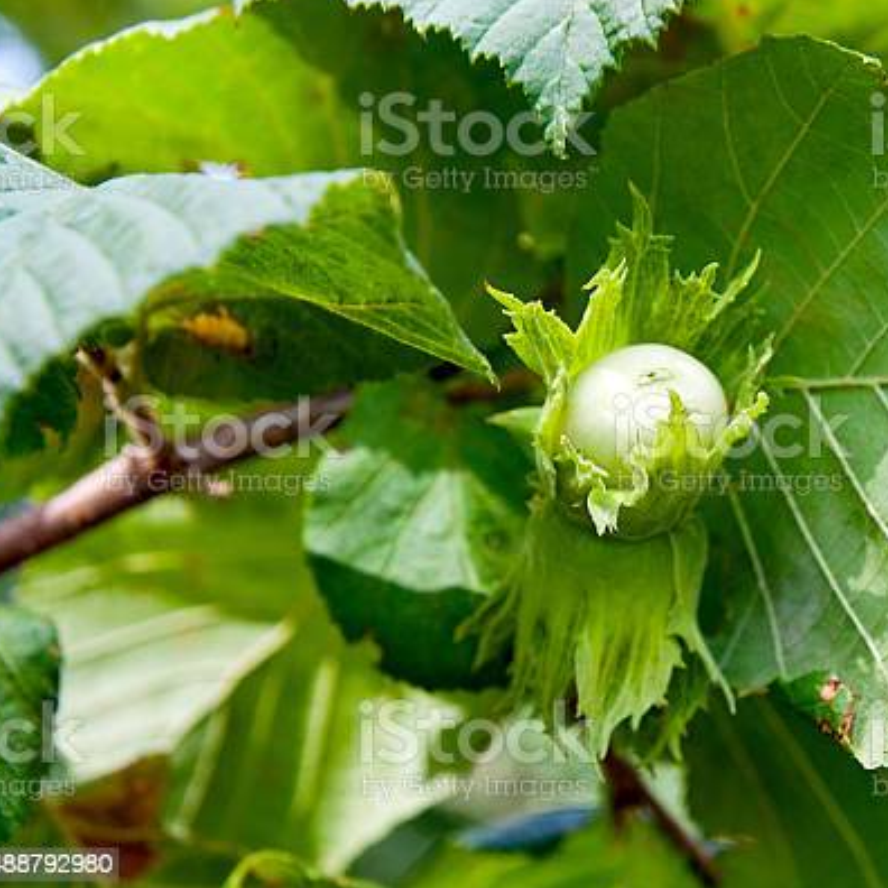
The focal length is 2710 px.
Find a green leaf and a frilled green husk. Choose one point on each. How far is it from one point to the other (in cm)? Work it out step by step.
Green leaf: at (871, 362), depth ~ 29.0 cm
Frilled green husk: at (624, 519), depth ~ 27.5 cm
Offset in the image plane ~ 3.1 cm
Depth offset = 29.0 - 27.5 = 1.5 cm
Distance = sqrt(offset in the image plane**2 + depth offset**2) = sqrt(3.1**2 + 1.5**2) = 3.4 cm
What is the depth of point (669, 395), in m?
0.266
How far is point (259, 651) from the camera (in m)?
0.404
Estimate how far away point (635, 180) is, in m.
0.299
